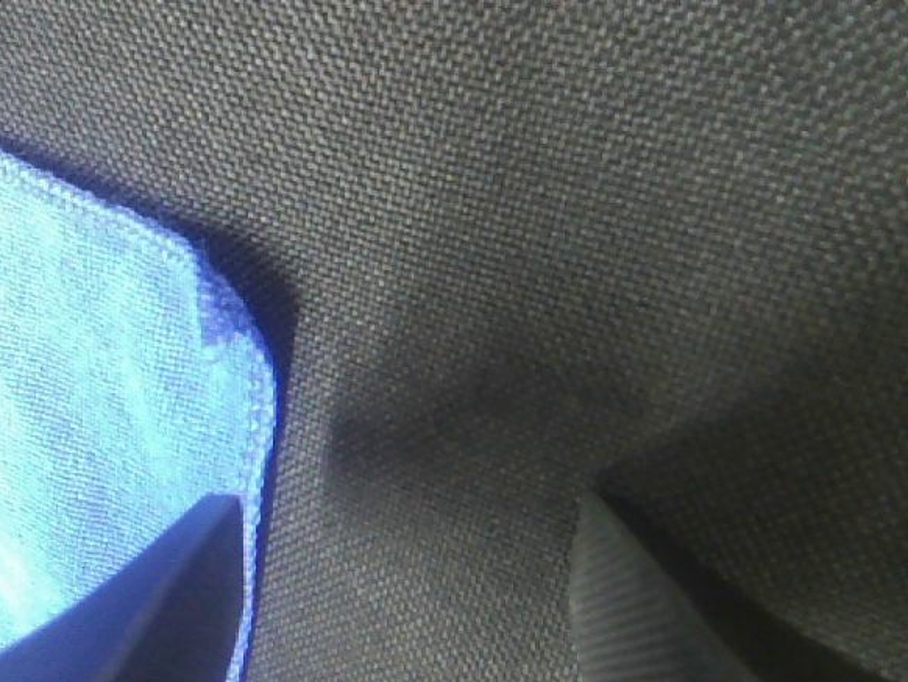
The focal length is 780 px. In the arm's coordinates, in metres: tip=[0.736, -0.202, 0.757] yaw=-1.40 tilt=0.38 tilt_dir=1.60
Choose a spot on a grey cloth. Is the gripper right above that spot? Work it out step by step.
Grey cloth: at (553, 250)
Where the gripper would land: (423, 530)
Gap right in the picture ≈ 0.018 m
Gap up in the picture ≈ 0.048 m
Picture right, in the arm's axes = (cos(yaw), sin(yaw)) = (cos(-1.40), sin(-1.40)) = (0.170, -0.985)
Picture up, in the arm's axes = (-sin(yaw), cos(yaw)) = (0.985, 0.170)
Move = gap right * picture right + gap up * picture up = 0.018 * (0.170, -0.985) + 0.048 * (0.985, 0.170) = (0.050, -0.010) m
New position = tip + move = (0.736, -0.202) + (0.050, -0.010) = (0.786, -0.212) m
Length of the move = sqrt(0.050^2 + (-0.010)^2) = 0.051 m
Lined up (within 0.02 m)? 0.051 >= 0.02, so no
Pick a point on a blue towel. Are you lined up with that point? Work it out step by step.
Blue towel: at (91, 381)
Where the gripper would land: (423, 530)
Gap right in the picture ≈ -0.065 m
Gap up in the picture ≈ 0.016 m
Picture right, in the arm's axes = (cos(yaw), sin(yaw)) = (cos(-1.40), sin(-1.40)) = (0.170, -0.985)
Picture up, in the arm's axes = (-sin(yaw), cos(yaw)) = (0.985, 0.170)
Move = gap right * picture right + gap up * picture up = -0.065 * (0.170, -0.985) + 0.016 * (0.985, 0.170) = (0.005, 0.067) m
New position = tip + move = (0.736, -0.202) + (0.005, 0.067) = (0.741, -0.135) m
Length of the move = sqrt(0.005^2 + 0.067^2) = 0.067 m
Lined up (within 0.02 m)? 0.067 >= 0.02, so no
